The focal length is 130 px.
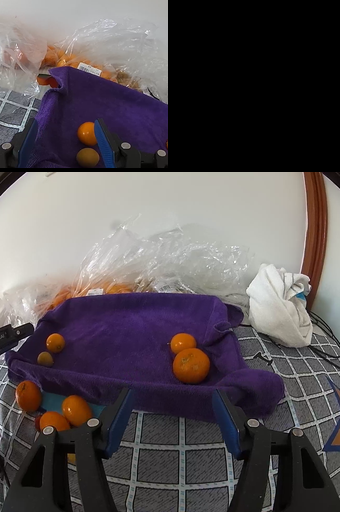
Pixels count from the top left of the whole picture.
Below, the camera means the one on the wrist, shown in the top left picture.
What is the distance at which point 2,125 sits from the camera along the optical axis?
0.143 meters

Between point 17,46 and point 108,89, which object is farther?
point 108,89

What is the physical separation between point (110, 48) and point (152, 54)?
0.155 m

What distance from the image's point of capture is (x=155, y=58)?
1.209 ft

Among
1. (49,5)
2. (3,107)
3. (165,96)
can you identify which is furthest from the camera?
(165,96)

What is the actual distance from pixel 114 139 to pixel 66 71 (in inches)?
7.28

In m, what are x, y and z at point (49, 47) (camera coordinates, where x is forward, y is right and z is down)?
(0.325, -0.091, -0.099)

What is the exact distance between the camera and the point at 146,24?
0.856 ft

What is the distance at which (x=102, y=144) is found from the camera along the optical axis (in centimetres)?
8.9

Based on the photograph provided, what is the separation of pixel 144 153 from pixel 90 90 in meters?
0.199

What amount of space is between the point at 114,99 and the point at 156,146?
14.4 cm

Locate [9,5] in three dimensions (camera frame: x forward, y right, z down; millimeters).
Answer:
(286, -216, -245)

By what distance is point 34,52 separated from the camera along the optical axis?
23.8cm

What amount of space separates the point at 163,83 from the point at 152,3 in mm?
271

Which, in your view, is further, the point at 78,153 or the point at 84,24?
the point at 84,24

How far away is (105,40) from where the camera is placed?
334mm

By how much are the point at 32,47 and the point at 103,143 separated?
23.6 cm

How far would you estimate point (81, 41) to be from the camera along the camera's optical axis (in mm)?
322

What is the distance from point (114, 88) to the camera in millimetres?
281

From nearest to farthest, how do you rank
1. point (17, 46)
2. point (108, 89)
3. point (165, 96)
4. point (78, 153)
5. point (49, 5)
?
point (78, 153) → point (17, 46) → point (108, 89) → point (49, 5) → point (165, 96)

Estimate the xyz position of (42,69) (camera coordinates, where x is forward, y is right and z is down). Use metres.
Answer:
(0.300, -0.101, -0.035)

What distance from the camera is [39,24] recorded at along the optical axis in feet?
1.088

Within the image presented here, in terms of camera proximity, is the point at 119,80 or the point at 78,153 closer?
the point at 78,153
